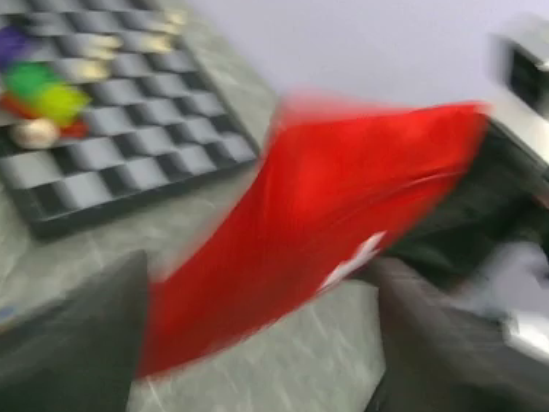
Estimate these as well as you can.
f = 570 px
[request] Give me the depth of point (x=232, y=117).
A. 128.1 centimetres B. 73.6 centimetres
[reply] B.
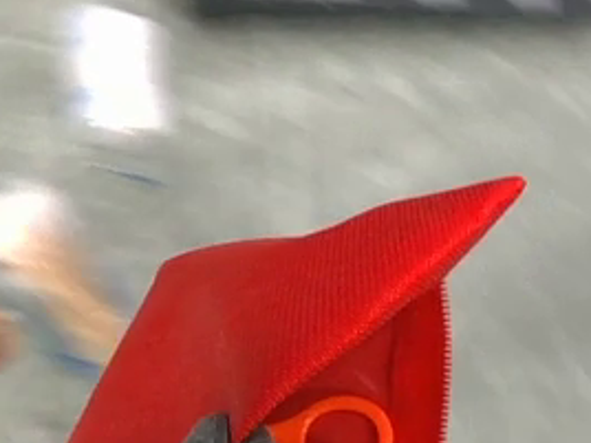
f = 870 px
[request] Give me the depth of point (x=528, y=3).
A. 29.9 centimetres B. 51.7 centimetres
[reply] B.
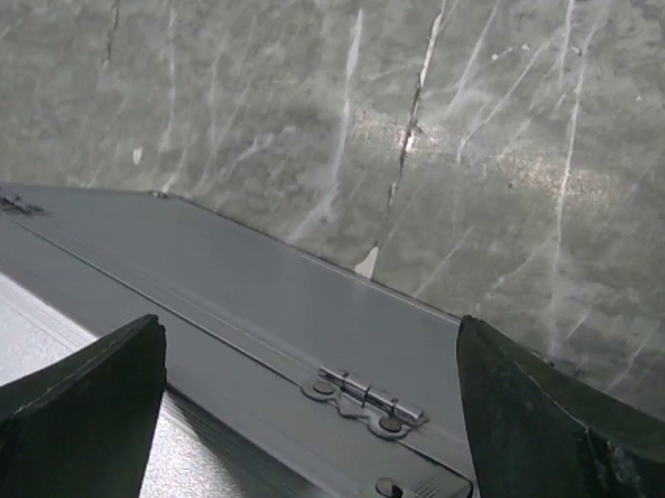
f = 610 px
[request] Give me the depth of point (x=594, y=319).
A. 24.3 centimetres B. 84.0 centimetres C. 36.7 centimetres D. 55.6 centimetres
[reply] A.
